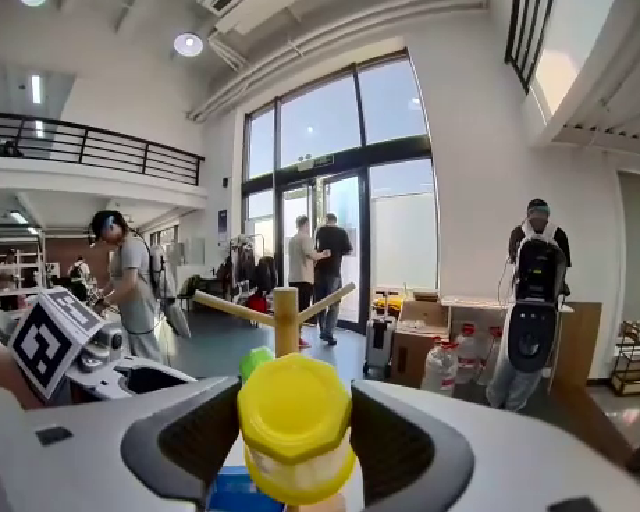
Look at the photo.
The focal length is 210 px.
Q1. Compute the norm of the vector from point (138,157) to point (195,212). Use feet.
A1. 6 feet.

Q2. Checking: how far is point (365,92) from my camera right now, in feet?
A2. 9 feet.

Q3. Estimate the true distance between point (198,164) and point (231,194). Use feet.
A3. 5 feet.

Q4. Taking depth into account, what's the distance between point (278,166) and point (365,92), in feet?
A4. 6 feet.

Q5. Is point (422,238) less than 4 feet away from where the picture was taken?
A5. No.

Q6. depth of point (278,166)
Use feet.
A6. 12 feet.

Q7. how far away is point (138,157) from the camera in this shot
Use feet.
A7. 10 feet.

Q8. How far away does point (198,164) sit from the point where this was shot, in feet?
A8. 14 feet.

